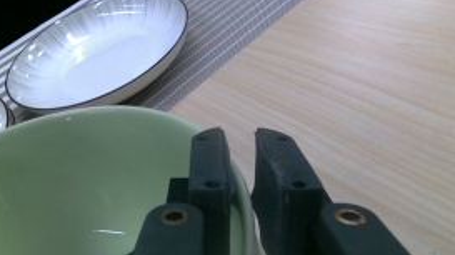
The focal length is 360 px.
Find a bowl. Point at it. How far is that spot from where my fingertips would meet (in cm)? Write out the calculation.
Where the fingertips would meet: at (236, 163), depth: about 11.2 cm
Bowl: at (97, 57), depth: about 38.3 cm
Forward = object depth - fingertip depth = 38.3 - 11.2 = 27.1 cm
Right of the fingertips: about -12.5 cm
Down from the fingertips: about -9.2 cm
Distance = sqrt(forward^2 + right^2 + down^2) = sqrt(27.1^2 + (-12.5)^2 + (-9.2)^2) = 31.2 cm
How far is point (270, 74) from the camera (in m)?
0.289
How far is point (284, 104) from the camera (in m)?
0.262
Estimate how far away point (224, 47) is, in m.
0.333
